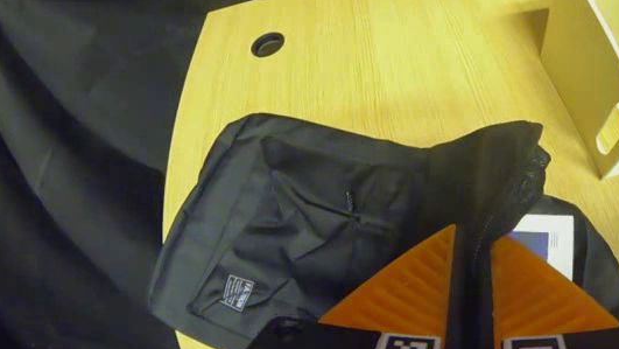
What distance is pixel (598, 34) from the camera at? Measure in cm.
23.2 centimetres
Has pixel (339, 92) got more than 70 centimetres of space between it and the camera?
No
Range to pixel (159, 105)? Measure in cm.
90.0 centimetres
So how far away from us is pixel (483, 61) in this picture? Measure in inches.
16.4 inches
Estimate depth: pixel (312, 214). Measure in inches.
14.8 inches
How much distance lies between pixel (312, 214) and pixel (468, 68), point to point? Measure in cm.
28.1 centimetres
